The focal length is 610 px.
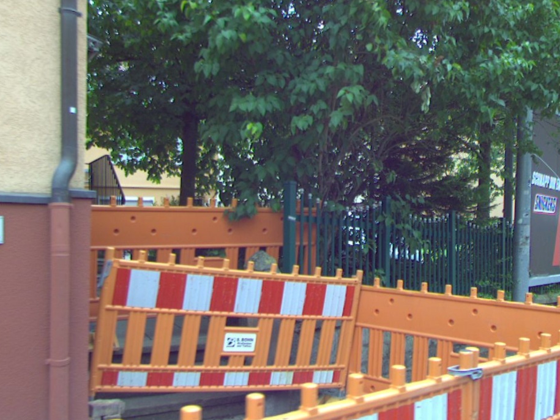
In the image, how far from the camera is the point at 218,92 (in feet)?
16.7

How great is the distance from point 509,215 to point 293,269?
217 inches

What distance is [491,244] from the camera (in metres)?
8.56

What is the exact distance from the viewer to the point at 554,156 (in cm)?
981

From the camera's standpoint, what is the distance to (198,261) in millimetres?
5045

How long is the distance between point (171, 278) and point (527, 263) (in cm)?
567

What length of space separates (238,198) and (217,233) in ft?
1.13

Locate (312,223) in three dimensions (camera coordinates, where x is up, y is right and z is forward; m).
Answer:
(-0.12, 0.29, 5.44)

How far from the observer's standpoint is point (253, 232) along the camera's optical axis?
5309 mm

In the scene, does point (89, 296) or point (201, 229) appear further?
point (201, 229)

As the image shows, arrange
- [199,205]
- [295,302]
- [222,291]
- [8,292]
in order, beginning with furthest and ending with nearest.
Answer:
[199,205] > [295,302] > [222,291] > [8,292]

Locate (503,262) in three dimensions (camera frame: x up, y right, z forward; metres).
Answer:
(-0.71, 3.14, 8.56)

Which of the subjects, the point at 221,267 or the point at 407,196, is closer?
the point at 221,267

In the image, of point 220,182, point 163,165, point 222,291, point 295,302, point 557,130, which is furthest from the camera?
point 163,165

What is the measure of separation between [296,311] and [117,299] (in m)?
1.45

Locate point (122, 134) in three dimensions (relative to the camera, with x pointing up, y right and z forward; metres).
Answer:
(1.35, -2.95, 11.41)

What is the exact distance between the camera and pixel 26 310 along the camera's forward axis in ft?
11.5

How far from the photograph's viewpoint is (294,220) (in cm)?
549

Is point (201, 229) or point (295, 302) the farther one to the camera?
point (201, 229)

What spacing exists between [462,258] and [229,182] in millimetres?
3666

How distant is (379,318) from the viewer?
498 cm

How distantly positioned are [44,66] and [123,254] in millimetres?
1468

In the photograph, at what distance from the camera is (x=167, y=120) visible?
8.26m
